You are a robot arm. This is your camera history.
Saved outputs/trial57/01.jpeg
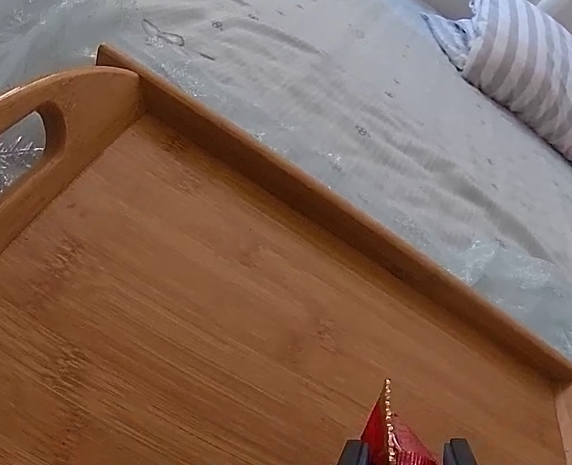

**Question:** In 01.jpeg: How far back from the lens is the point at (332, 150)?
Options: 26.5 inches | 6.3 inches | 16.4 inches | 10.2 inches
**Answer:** 16.4 inches

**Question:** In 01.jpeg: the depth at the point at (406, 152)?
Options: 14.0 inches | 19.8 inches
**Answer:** 19.8 inches

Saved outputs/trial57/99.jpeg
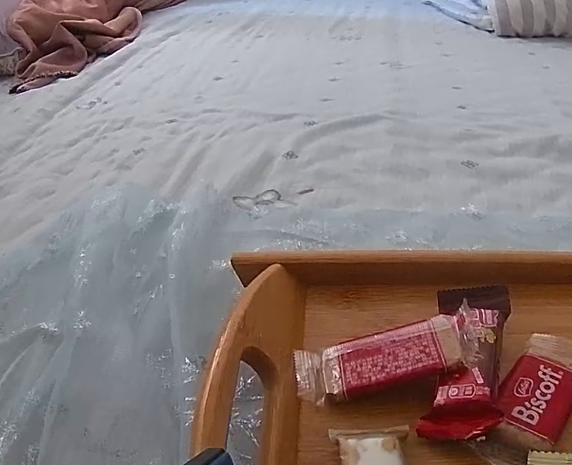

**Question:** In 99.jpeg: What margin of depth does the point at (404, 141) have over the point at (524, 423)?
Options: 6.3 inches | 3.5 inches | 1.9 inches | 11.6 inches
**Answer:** 11.6 inches

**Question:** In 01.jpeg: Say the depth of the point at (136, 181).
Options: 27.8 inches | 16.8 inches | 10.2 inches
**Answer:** 10.2 inches

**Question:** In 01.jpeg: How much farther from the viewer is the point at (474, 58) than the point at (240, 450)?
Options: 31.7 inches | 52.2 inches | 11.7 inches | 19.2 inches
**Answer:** 31.7 inches

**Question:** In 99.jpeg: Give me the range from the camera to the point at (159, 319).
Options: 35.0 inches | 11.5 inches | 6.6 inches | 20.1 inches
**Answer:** 11.5 inches

